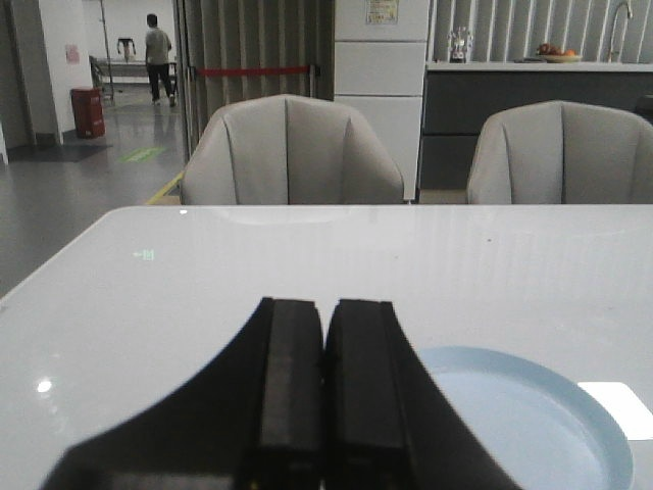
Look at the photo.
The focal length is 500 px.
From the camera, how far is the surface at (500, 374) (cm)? Approximately 43.9 centimetres.
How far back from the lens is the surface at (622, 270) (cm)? Approximately 65.2 centimetres.
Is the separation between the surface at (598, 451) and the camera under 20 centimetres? No.
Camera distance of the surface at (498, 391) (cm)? Approximately 41.6 centimetres.
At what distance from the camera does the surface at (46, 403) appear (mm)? Approximately 400 millimetres.
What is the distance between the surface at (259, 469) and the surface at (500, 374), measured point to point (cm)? Approximately 41.4 centimetres.
